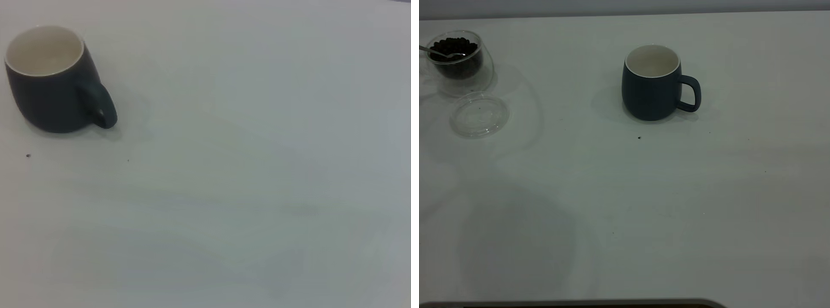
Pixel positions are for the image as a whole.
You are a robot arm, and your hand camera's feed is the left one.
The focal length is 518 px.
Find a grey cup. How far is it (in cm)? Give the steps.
Pixel: (49, 95)
Opposite edges: (16, 103), (94, 66)
Apparent size = √((94 - 16)² + (103 - 66)²) = 86 px
Actual size ≈ 9.4 cm
Distance from the camera = focal length × actual size / apparent size = 518 × 9.4 / 86 = 56.6 cm
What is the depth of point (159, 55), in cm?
67.1
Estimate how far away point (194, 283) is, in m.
0.508
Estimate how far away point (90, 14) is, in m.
0.708
